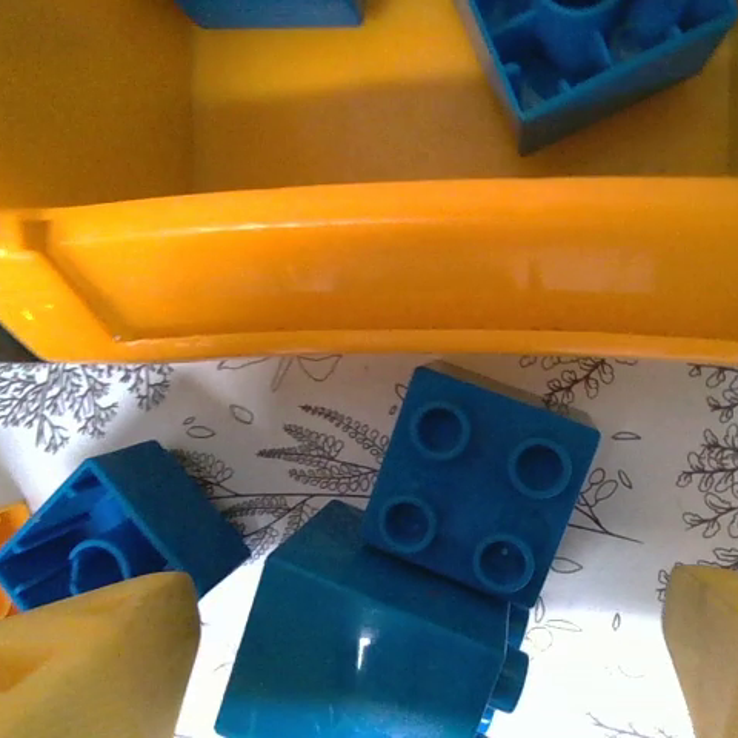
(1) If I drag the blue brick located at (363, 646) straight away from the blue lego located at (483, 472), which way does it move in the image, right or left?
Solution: left
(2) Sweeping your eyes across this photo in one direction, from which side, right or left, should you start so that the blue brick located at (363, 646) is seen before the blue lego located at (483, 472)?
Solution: left
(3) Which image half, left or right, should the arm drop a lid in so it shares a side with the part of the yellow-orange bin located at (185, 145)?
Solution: left
